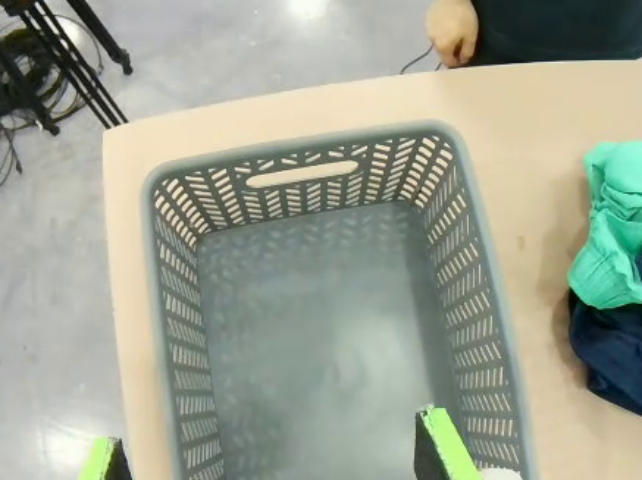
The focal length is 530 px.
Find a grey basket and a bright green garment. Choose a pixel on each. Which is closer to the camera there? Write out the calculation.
Grey basket: pixel (329, 294), depth ≈ 44.6 cm
Bright green garment: pixel (639, 179), depth ≈ 34.7 cm
Compare the depths: 34.7 < 44.6
Answer: bright green garment
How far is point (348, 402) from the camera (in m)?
0.426
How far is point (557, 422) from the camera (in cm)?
41.3
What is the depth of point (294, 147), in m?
0.350
